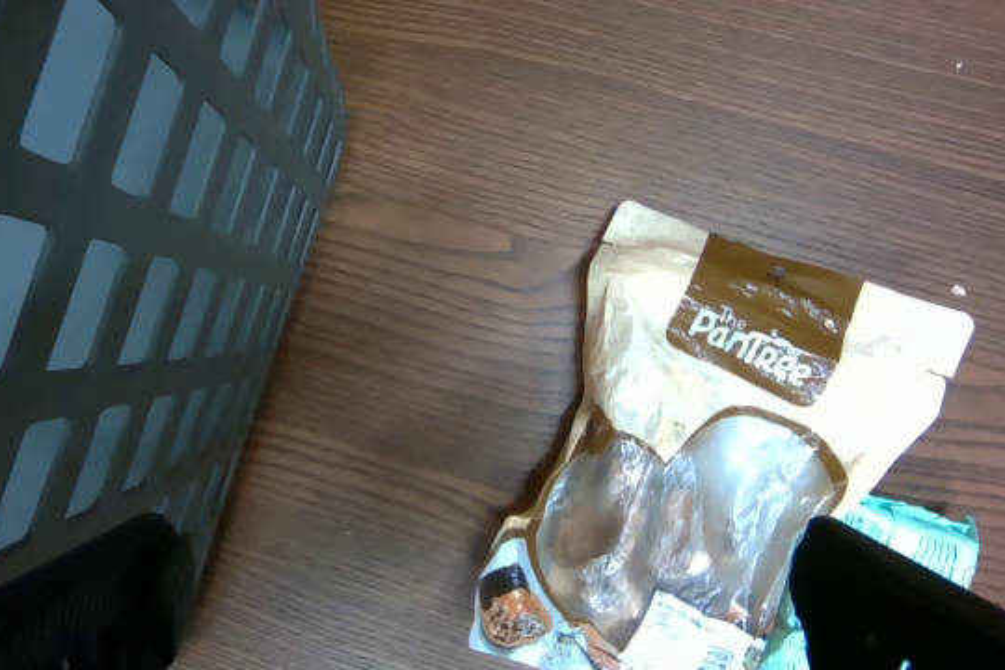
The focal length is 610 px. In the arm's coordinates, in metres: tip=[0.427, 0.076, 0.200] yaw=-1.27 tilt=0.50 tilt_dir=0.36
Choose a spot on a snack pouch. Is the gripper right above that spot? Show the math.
Snack pouch: pixel (938, 540)
Going straight down, the gripper lands at: (481, 424)
Gap right in the image ≈ 0.202 m
Gap up in the image ≈ -0.045 m
Image right, in the arm's axes = (cos(yaw), sin(yaw)) = (cos(-1.27), sin(-1.27)) = (0.296, -0.955)
Image up, in the arm's axes = (-sin(yaw), cos(yaw)) = (0.955, 0.296)
Move = gap right × image right + gap up × image up = 0.202 × (0.296, -0.955) + (-0.045) × (0.955, 0.296) = (0.017, -0.206) m
Goal = tip + move = (0.427, 0.076) + (0.017, -0.206) = (0.444, -0.130) m
Length of the move = √(0.017² + (-0.206)²) = 0.207 m
Lined up (within 0.02 m)? 0.207 ≥ 0.02, so no
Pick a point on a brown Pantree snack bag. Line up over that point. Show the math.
Brown Pantree snack bag: pixel (769, 365)
Going straight down, the gripper lands at: (481, 424)
Gap right in the image ≈ 0.125 m
Gap up in the image ≈ 0.030 m
Image right, in the arm's axes = (cos(yaw), sin(yaw)) = (cos(-1.27), sin(-1.27)) = (0.296, -0.955)
Image up, in the arm's axes = (-sin(yaw), cos(yaw)) = (0.955, 0.296)
Move = gap right × image right + gap up × image up = 0.125 × (0.296, -0.955) + 0.030 × (0.955, 0.296) = (0.066, -0.110) m
Goal = tip + move = (0.427, 0.076) + (0.066, -0.110) = (0.493, -0.034) m
Length of the move = √(0.066² + (-0.110)²) = 0.128 m
Lined up before moving (within 0.02 m)? 0.128 ≥ 0.02, so no
